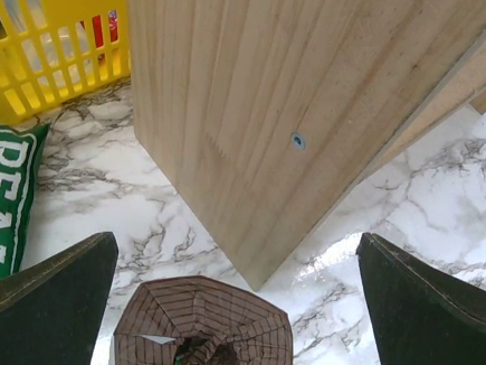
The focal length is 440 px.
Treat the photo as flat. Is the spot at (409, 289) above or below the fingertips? below
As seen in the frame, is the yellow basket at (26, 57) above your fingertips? yes
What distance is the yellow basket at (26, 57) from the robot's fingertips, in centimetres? 29.4 cm
